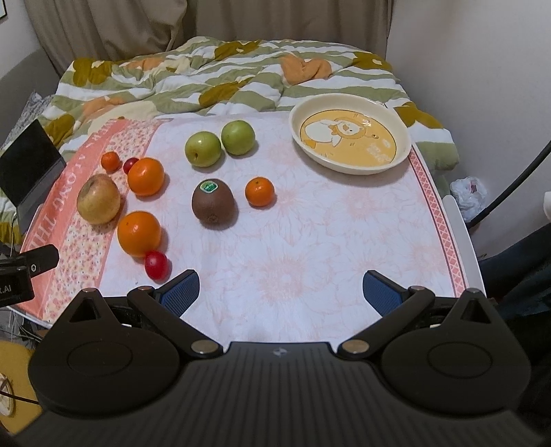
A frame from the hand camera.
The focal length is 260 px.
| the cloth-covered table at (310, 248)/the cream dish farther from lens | The cream dish |
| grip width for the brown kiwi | 5 cm |
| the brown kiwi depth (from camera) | 30 cm |
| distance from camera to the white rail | 27 cm |
